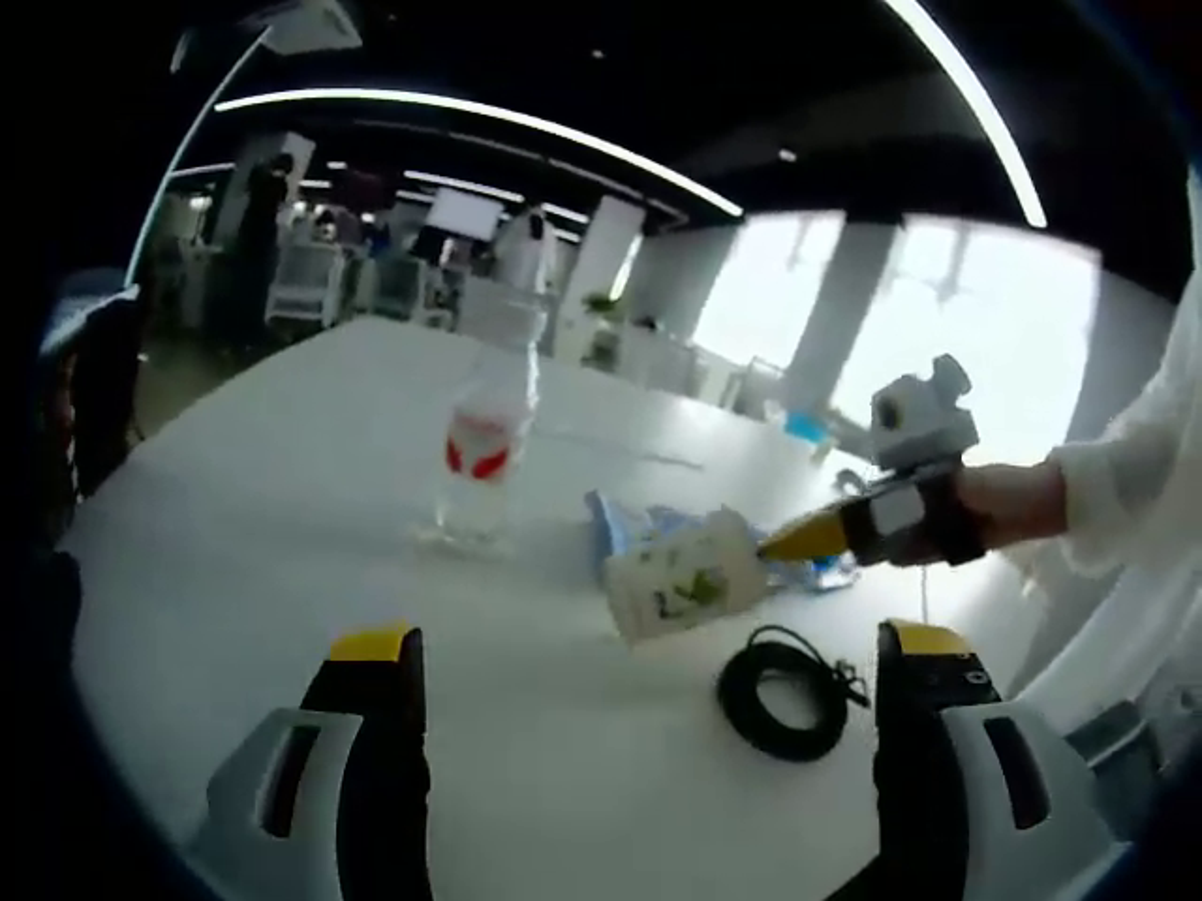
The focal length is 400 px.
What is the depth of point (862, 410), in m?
2.49
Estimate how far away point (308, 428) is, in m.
0.31
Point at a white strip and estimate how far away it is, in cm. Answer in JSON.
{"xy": [710, 196], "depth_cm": 378.0}
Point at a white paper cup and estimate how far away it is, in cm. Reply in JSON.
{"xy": [699, 573], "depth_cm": 20.8}
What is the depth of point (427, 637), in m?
0.19
